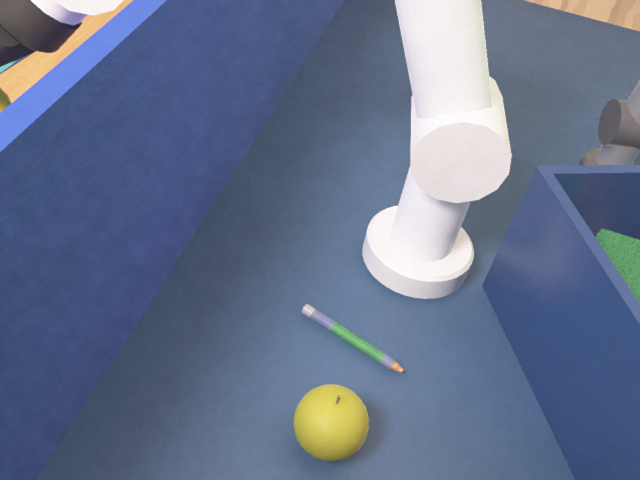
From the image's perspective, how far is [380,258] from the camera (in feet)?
2.481

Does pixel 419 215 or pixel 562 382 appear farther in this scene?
pixel 419 215

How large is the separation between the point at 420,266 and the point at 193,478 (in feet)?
1.037

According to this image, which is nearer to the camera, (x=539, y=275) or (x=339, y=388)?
(x=339, y=388)

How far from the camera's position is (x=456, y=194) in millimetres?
675

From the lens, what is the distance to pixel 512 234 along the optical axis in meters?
0.727

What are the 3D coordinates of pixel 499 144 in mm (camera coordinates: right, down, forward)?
(159, -84, 632)

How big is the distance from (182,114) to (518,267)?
36.0 centimetres

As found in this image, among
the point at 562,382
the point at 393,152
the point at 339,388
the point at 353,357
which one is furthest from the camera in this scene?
the point at 393,152

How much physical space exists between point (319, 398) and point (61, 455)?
0.703 ft

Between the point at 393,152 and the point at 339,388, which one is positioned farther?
the point at 393,152

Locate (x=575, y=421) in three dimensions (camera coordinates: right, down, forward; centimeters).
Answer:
(22.6, 16.1, 63.3)

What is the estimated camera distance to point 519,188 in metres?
0.937

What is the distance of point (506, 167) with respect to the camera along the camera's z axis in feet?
2.127

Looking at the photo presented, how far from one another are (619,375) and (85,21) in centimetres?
262.4

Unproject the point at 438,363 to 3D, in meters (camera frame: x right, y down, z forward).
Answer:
(0.117, 0.122, 0.708)

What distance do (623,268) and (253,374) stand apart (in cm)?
35.8

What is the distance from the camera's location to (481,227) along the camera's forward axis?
86.8 centimetres

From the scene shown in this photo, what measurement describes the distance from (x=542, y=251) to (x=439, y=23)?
23.8 cm

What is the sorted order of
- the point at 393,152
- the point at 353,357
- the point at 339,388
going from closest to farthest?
the point at 339,388
the point at 353,357
the point at 393,152

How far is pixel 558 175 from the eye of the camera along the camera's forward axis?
677 millimetres

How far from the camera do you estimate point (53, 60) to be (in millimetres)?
2516

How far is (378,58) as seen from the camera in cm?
112.9
